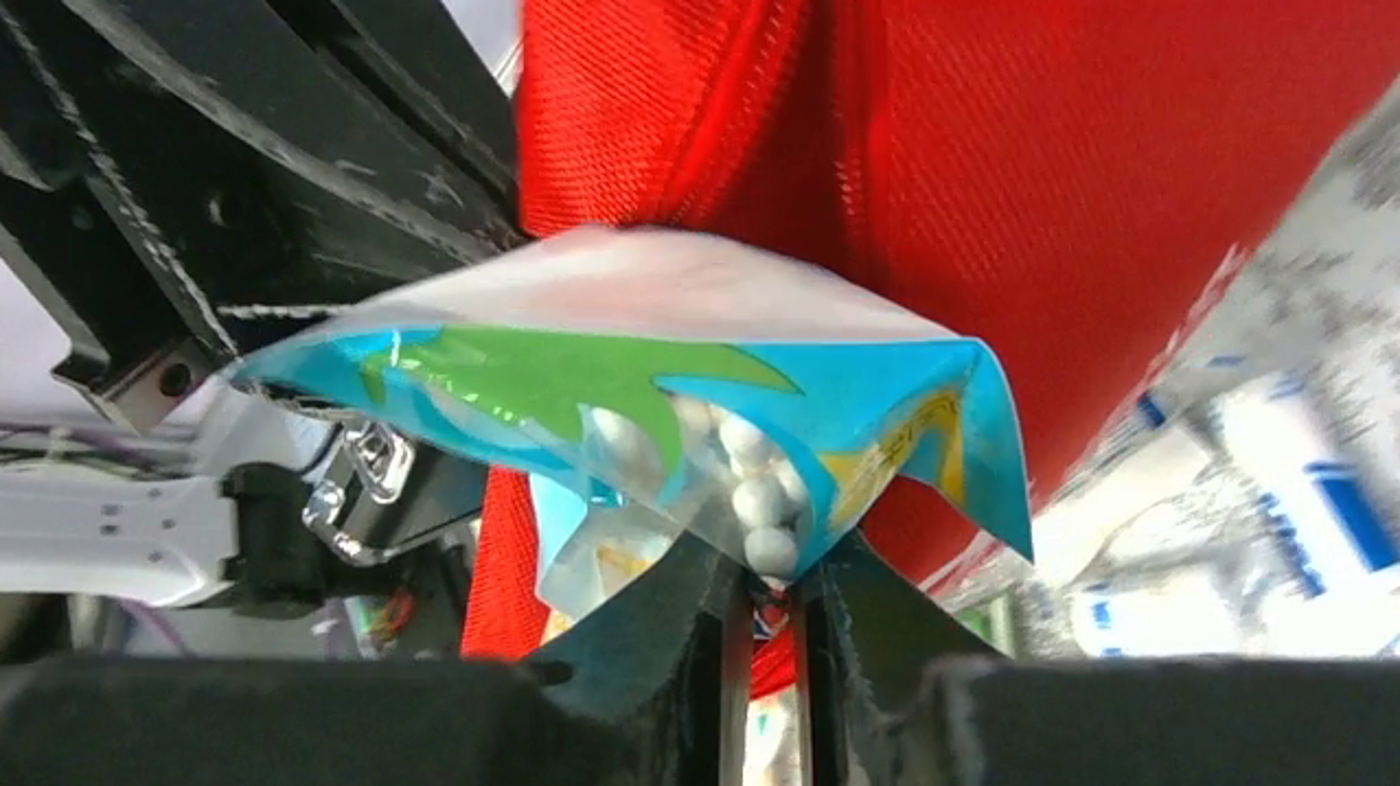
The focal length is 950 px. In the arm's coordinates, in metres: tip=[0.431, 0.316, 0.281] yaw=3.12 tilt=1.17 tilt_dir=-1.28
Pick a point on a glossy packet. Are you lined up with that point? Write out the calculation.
Glossy packet: at (708, 390)
Spot straight below the gripper: (772, 494)
Offset right in the image ≈ 0.026 m (as if seen from straight overhead; perspective puts the point's pixel left of the landing spot)
Offset up in the image ≈ 0.008 m
Image right, in the arm's axes = (cos(yaw), sin(yaw)) = (cos(3.12), sin(3.12)) = (-1.000, 0.022)
Image up, in the arm's axes = (-sin(yaw), cos(yaw)) = (-0.022, -1.000)
Move = offset right · image right + offset up · image up = 0.026 · (-1.000, 0.022) + 0.008 · (-0.022, -1.000) = (-0.026, -0.007) m
New position = tip + move = (0.431, 0.316) + (-0.026, -0.007) = (0.405, 0.309) m
Distance to move = √((-0.026)² + (-0.007)²) = 0.027 m
Lined up (within 0.02 m)? 0.027 ≥ 0.02, so no
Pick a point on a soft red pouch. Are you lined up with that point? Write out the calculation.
Soft red pouch: at (719, 62)
Spot straight below the gripper: (772, 494)
Offset right in the image ≈ 0.028 m (as if seen from straight overhead; perspective puts the point's pixel left of the landing spot)
Offset up in the image ≈ 0.044 m
Image right, in the arm's axes = (cos(yaw), sin(yaw)) = (cos(3.12), sin(3.12)) = (-1.000, 0.022)
Image up, in the arm's axes = (-sin(yaw), cos(yaw)) = (-0.022, -1.000)
Move = offset right · image right + offset up · image up = 0.028 · (-1.000, 0.022) + 0.044 · (-0.022, -1.000) = (-0.029, -0.043) m
New position = tip + move = (0.431, 0.316) + (-0.029, -0.043) = (0.402, 0.273) m
Distance to move = √((-0.029)² + (-0.043)²) = 0.052 m
Lined up (within 0.02 m)? 0.052 ≥ 0.02, so no
